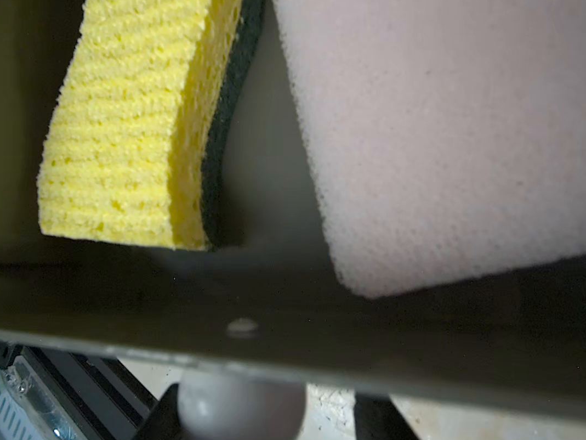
(1) What's the left-right separation from the fingertips to the pale foam block (millimeters)? Digits only. Use signs: + is right.
Solution: +53
(2) What's the lateral misalignment of the sponge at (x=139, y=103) relative to the jaws (millimeters)? Digits only. Positive means right.
Solution: -43
(3) you need to point at the pale foam block - up or down in your camera picture?
Solution: up
(4) Report the distance the pale foam block lies ahead of the fingertips along the gripper's heading. In millimeters, please. Digits only.
Solution: 18
(5) How far is it, along the gripper's heading, from the fingertips to the sponge (millimeters)? Digits only.
Solution: 53
